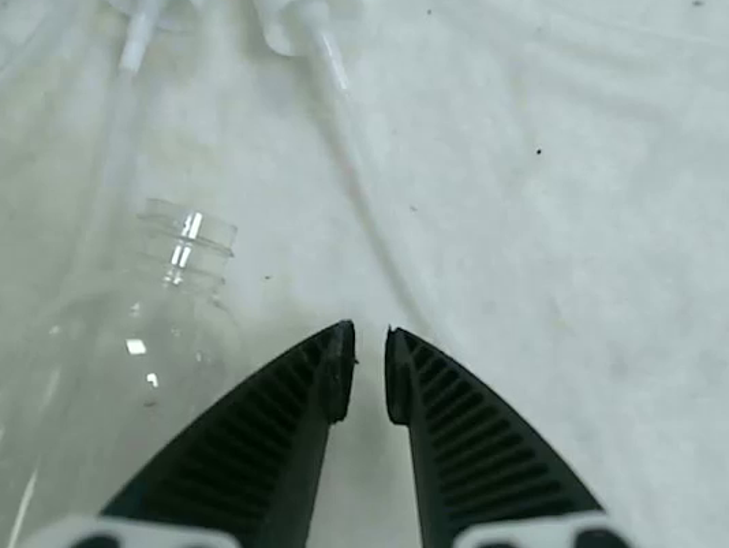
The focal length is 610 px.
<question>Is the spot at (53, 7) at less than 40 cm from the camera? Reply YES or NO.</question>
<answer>YES</answer>
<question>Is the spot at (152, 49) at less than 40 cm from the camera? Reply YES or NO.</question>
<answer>YES</answer>
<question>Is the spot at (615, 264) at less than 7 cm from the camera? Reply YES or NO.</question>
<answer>NO</answer>
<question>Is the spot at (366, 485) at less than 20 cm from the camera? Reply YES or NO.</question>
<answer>YES</answer>
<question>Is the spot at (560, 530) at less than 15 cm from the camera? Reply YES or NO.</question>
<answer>YES</answer>
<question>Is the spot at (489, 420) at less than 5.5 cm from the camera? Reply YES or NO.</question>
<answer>NO</answer>
